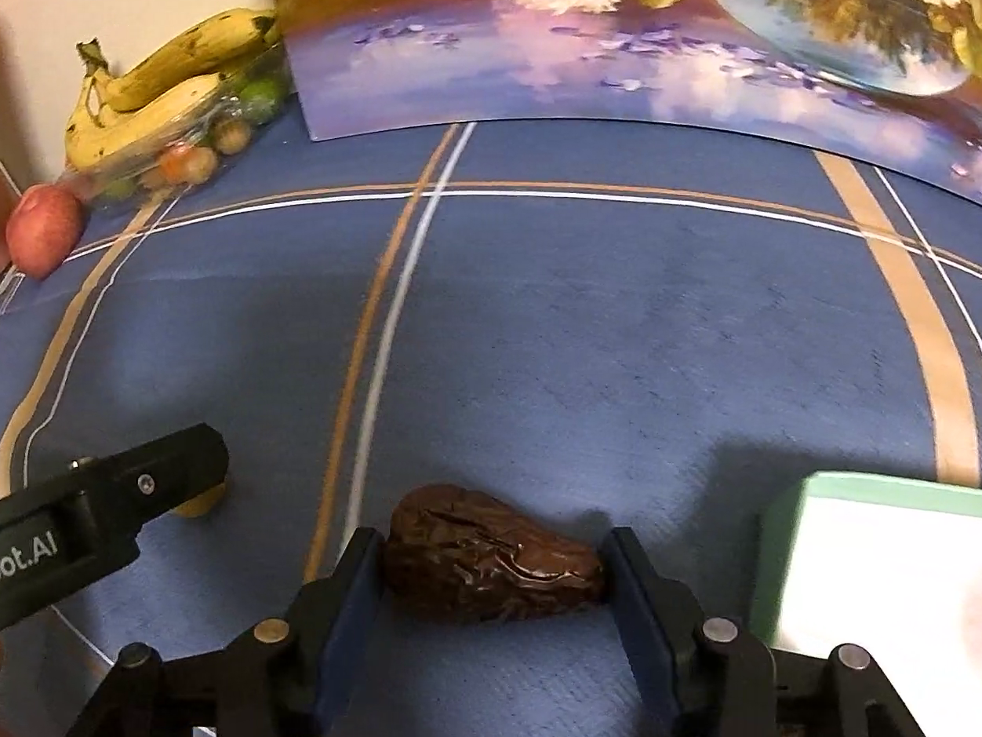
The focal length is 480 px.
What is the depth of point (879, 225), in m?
0.156
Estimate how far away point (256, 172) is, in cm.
23.9
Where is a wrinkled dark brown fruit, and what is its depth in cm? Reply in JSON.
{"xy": [463, 553], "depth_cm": 10.2}
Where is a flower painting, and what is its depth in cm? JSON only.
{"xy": [520, 11], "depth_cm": 17.2}
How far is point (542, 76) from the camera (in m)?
0.198
